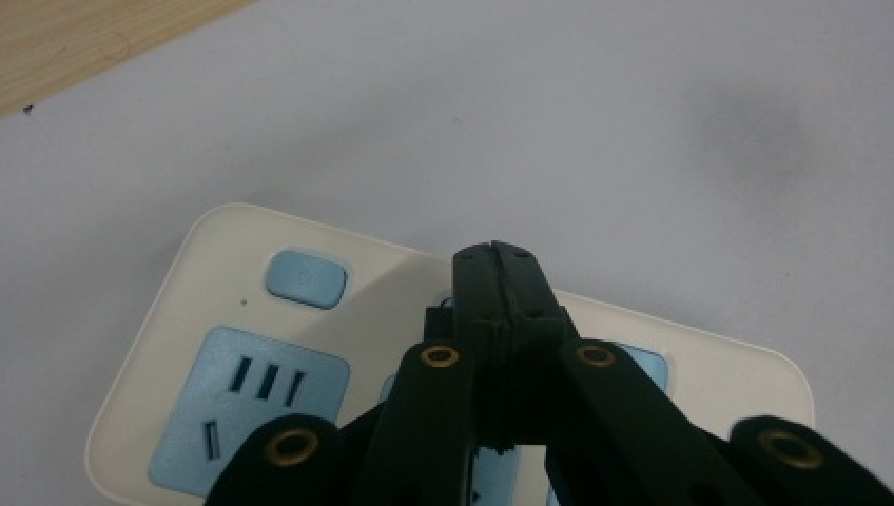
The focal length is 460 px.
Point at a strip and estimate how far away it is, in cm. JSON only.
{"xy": [199, 306], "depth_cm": 10.7}
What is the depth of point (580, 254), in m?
0.156
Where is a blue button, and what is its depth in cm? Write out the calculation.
Location: (306, 281)
Edge pixels: (268, 268), (345, 289)
Span in the image = sqrt((345 - 268)^2 + (289 - 268)^2) = 80 px
Physical span: about 1.9 cm
Depth = focal length * physical span / span in the image = 460 * 1.9 / 80 = 10.9 cm
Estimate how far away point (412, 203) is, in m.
0.155
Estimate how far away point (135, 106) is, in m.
0.154
